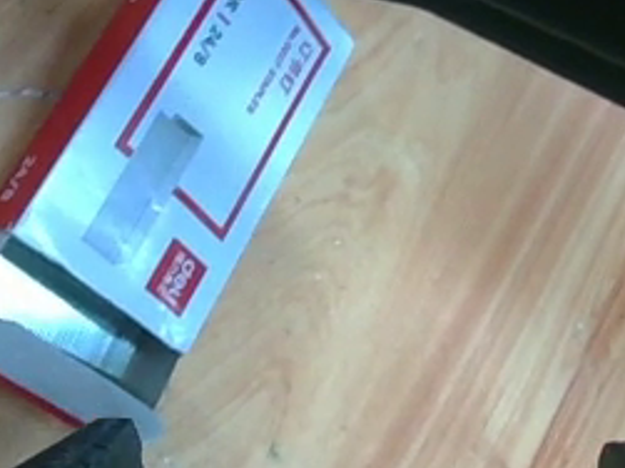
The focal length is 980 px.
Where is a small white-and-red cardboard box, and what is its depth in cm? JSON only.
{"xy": [88, 280], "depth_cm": 14.8}
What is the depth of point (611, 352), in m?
0.304
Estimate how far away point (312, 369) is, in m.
0.204
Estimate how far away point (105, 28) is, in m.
0.158
